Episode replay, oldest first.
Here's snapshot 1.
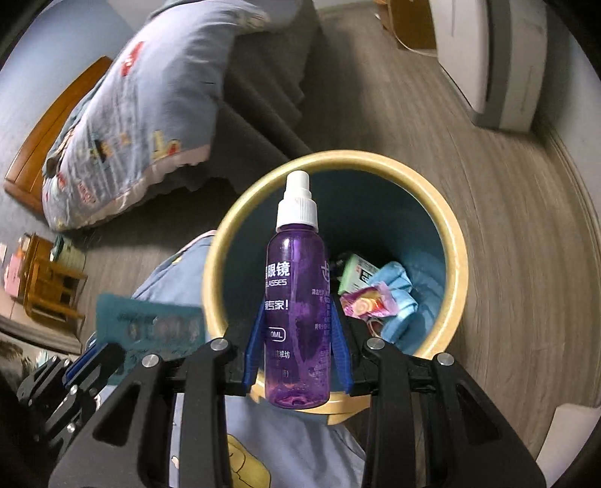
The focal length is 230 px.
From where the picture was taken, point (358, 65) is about 77.9 centimeters away.
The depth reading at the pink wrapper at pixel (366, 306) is 30.3 centimeters.
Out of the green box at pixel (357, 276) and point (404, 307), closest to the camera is point (404, 307).
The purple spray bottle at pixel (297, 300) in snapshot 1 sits 10.0 centimeters from the camera.
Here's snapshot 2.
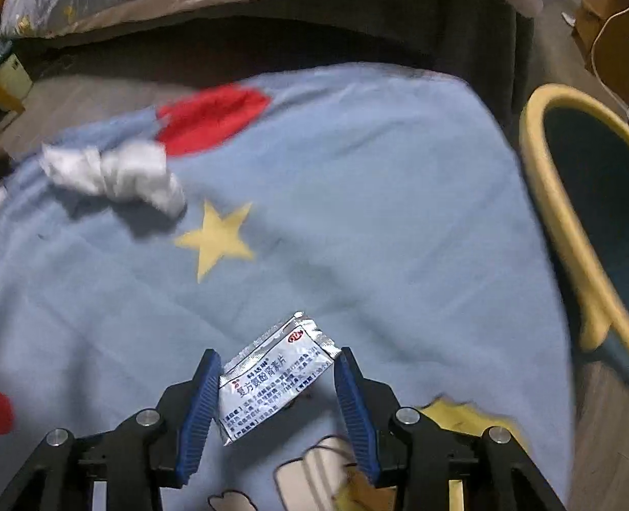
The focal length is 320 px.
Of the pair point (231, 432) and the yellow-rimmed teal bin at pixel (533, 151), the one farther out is the yellow-rimmed teal bin at pixel (533, 151).
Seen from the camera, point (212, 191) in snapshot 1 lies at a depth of 72.4 centimeters.
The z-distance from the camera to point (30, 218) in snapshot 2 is 19.5 centimeters.
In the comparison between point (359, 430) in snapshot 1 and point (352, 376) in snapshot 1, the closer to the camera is point (352, 376) in snapshot 1.
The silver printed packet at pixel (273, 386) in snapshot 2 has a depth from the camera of 11.4 centimeters.
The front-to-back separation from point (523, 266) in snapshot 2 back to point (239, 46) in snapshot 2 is 48.6 centimeters.
